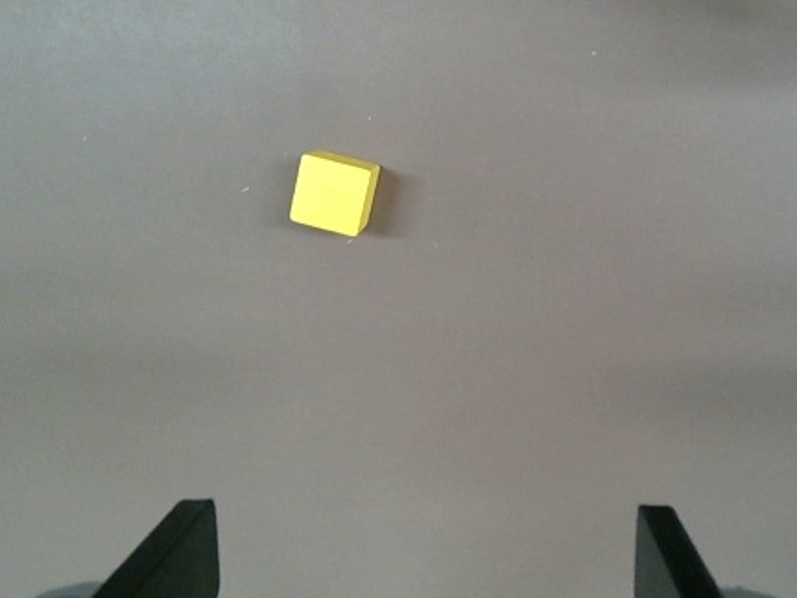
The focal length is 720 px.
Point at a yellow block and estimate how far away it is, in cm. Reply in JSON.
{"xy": [334, 185], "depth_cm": 50.3}
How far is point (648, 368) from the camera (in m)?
0.58
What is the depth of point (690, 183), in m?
0.54
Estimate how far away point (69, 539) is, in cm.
62.9
